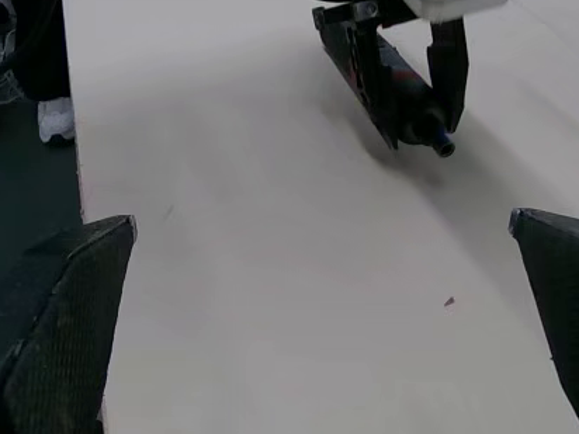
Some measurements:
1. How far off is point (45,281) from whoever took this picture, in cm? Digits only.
7.0
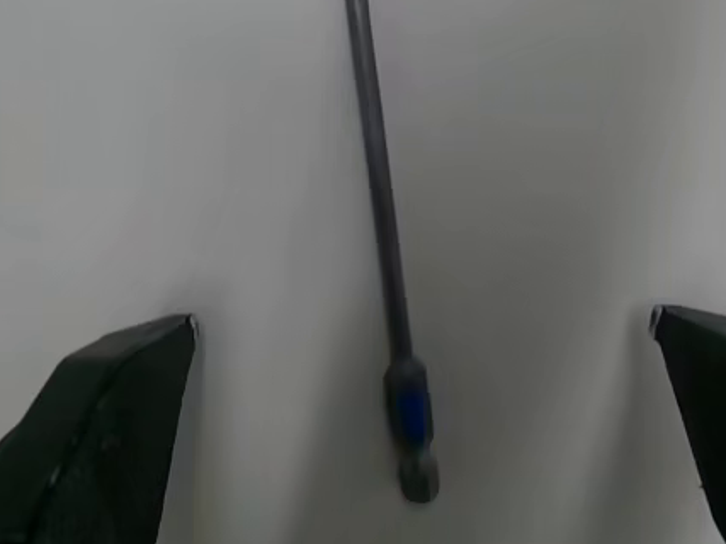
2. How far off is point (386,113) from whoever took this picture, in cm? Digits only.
10.3
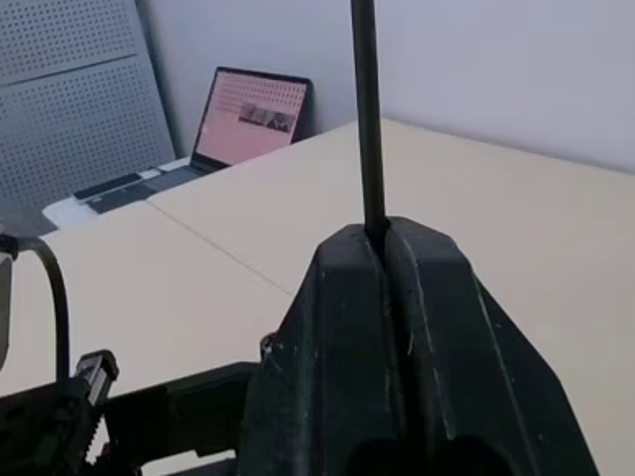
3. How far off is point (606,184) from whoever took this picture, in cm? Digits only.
64.7
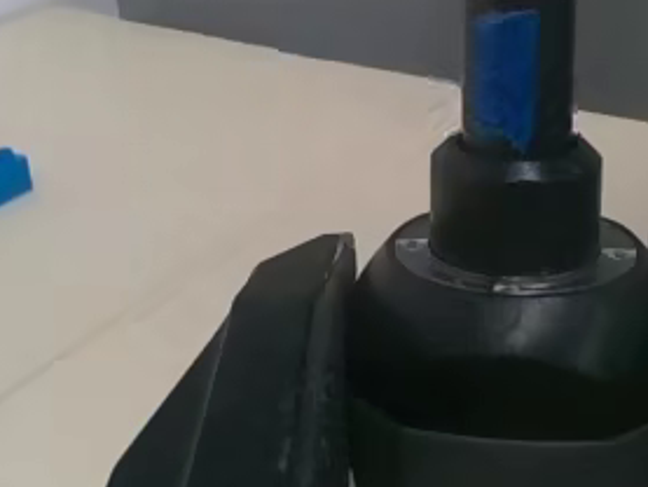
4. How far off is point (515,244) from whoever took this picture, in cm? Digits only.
8.1
